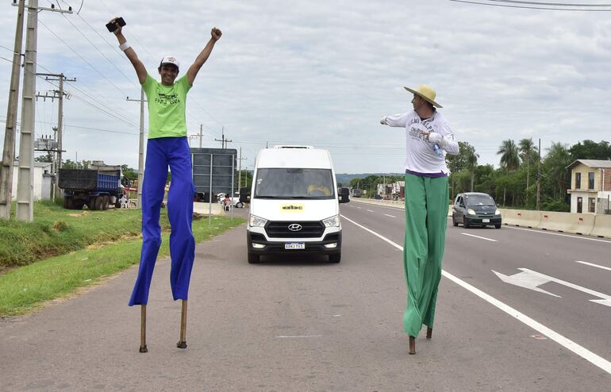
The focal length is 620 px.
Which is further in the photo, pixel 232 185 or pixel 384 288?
pixel 232 185

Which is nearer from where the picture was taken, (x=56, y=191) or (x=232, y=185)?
(x=232, y=185)

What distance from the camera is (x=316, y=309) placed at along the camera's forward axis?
24.0 feet

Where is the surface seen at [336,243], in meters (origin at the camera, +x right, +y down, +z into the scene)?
(0.60, 0.92, 12.17)

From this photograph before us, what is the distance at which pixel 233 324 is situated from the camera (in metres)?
6.35

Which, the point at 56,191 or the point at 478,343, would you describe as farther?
the point at 56,191

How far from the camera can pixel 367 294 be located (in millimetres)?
8500

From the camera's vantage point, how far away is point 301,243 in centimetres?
1201

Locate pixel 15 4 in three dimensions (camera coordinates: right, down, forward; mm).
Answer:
(-9640, -6370, 20766)

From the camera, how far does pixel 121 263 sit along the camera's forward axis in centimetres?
1181

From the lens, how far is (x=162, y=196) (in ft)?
17.0

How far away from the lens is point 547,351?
5199 mm

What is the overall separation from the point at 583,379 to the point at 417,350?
4.36 feet

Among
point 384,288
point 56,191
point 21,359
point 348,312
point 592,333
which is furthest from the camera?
point 56,191

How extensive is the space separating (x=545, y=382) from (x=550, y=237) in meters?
18.2

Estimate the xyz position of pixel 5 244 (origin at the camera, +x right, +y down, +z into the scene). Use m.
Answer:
(-7.70, 1.25, 16.06)

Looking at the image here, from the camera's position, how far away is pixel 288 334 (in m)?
5.89

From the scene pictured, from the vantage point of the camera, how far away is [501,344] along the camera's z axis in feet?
17.8

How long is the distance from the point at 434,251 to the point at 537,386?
4.75 ft

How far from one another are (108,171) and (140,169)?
24.4 ft

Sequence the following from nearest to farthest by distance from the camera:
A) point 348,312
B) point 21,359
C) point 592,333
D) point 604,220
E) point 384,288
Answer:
point 21,359 → point 592,333 → point 348,312 → point 384,288 → point 604,220

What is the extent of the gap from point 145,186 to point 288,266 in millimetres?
7131

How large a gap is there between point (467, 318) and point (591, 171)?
240 feet
